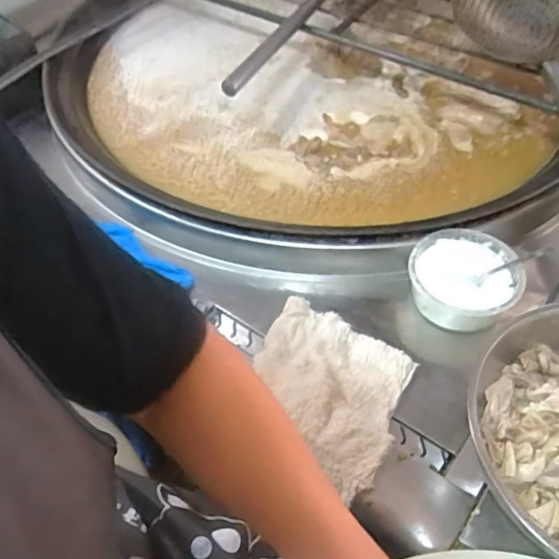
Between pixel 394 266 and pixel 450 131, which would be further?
pixel 450 131

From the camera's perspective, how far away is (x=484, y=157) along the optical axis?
0.76 m

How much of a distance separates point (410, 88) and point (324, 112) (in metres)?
0.14

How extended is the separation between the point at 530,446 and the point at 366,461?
0.15 meters

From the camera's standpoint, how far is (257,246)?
708 millimetres

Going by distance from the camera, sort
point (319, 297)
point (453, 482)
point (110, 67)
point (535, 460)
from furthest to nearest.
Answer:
point (110, 67), point (319, 297), point (453, 482), point (535, 460)

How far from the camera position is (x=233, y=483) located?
0.32 metres

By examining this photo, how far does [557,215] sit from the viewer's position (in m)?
0.68

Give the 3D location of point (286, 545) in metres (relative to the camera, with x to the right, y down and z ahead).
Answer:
(0.005, 0.170, 0.309)

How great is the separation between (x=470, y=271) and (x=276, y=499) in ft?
1.38

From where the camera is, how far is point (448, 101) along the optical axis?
0.81 metres

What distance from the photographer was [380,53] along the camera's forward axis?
848 millimetres

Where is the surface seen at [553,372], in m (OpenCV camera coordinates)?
(0.270, 0.092, 0.482)

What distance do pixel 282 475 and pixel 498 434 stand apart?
246 mm

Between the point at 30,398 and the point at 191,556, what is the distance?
29.5 centimetres

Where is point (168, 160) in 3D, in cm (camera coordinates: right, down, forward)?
(-16.2, -17.1, 82.6)

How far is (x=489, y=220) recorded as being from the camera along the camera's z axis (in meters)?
0.66

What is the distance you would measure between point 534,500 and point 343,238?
0.38 m

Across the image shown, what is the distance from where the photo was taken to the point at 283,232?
69.3 cm

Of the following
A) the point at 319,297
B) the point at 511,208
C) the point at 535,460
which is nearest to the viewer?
the point at 535,460

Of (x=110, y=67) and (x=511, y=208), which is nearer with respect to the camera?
(x=511, y=208)

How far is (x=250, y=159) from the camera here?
0.83 metres

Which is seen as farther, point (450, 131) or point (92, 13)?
point (92, 13)
